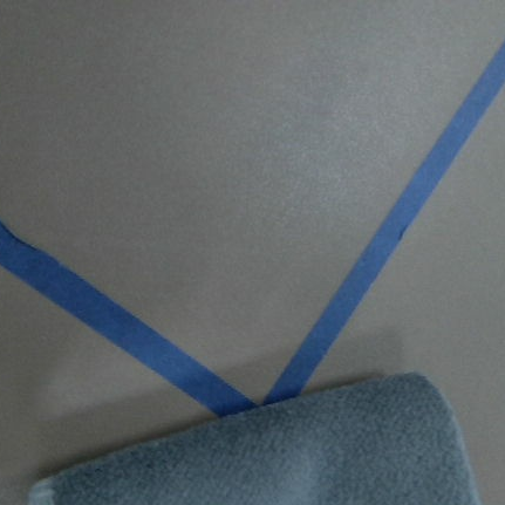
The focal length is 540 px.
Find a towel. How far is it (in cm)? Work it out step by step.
Position in the image: (352, 473)
Edge pixels: (72, 468), (469, 468)
Size in pixels = 469 - 72 = 397 px
Physical size ~ 12.6 cm
Distance = focal length * physical size / size in pixels = 540 * 12.6 / 397 = 17.1 cm
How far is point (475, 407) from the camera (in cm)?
21.4
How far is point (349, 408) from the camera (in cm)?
17.4
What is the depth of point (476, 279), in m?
0.207
